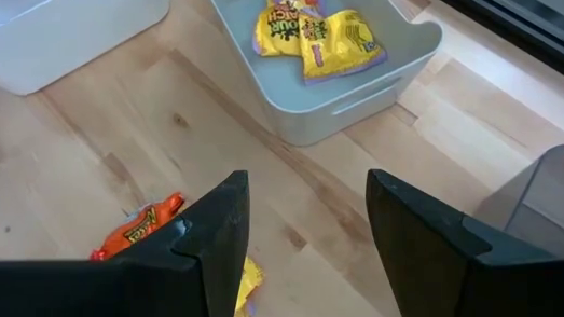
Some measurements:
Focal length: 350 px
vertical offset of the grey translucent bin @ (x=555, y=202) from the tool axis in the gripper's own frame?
down 8.5 centimeters
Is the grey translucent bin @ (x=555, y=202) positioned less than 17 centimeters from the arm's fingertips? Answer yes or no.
no
